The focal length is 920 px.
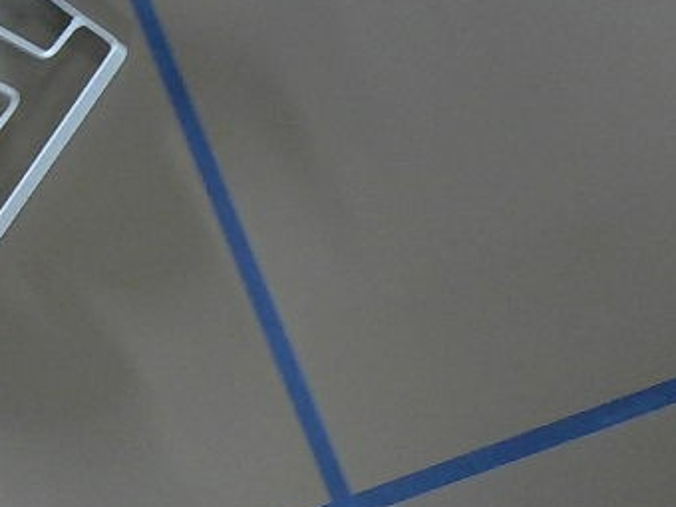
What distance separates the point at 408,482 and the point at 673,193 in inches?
6.66

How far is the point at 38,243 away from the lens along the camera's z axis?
0.441 meters

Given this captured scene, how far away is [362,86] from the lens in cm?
42.5

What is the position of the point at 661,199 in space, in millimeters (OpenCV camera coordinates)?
(138, -23, 403)

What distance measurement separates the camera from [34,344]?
0.438m

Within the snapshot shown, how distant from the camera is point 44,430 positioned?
43.4cm

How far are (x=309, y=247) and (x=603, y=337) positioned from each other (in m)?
0.134

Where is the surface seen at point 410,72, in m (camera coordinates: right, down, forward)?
(0.033, -0.082, 0.422)

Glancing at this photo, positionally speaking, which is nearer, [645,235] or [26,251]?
[645,235]

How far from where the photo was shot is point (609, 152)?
40.8 centimetres

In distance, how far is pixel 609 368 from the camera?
40.1cm

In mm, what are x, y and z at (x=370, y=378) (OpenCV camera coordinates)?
(15, 56, 415)

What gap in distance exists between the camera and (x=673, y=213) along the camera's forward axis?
0.402 metres

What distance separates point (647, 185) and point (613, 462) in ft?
0.391

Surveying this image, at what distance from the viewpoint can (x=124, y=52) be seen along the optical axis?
1.446ft

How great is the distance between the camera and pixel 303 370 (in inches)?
16.51

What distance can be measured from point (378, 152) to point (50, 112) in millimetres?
160

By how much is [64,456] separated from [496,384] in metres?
0.203

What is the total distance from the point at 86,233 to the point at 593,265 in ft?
0.766

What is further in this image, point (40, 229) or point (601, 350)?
point (40, 229)

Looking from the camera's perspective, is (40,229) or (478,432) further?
(40,229)
